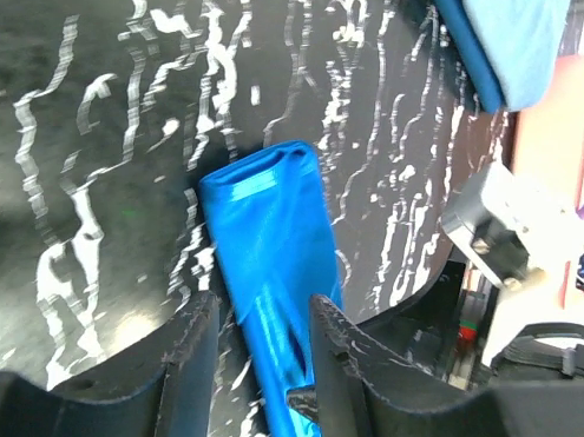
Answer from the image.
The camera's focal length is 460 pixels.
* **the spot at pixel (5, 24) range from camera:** 16.8cm
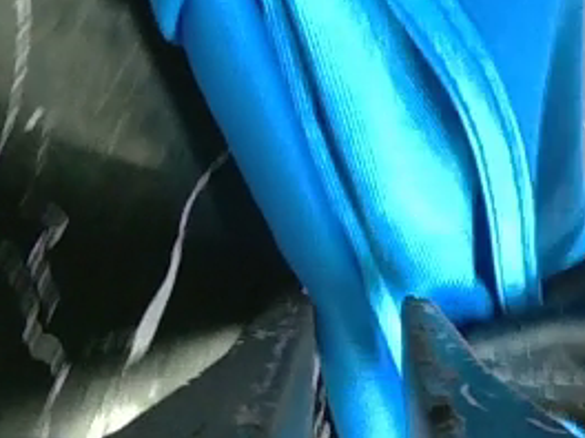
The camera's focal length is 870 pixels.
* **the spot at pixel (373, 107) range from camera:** 13.5cm
